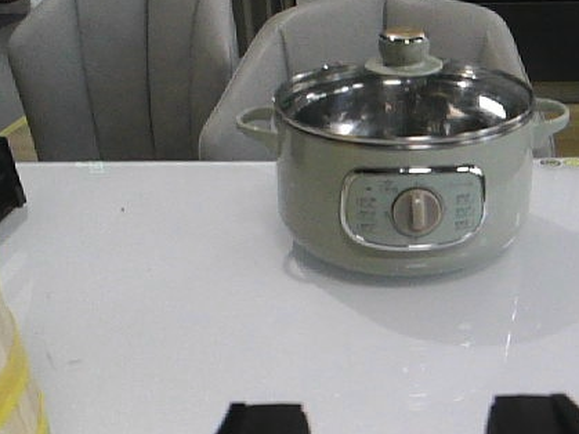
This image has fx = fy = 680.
Q: 50 centimeters wide hole, the grey cooking pot at pixel 404,148 pass or not
Write 1 for yes and 0 for no.
A: 1
Q: How far is the grey cooking pot at pixel 404,148 from where the picture was taken? Use a full sentence.
A: The grey cooking pot at pixel 404,148 appears at a camera distance of 53.3 centimeters.
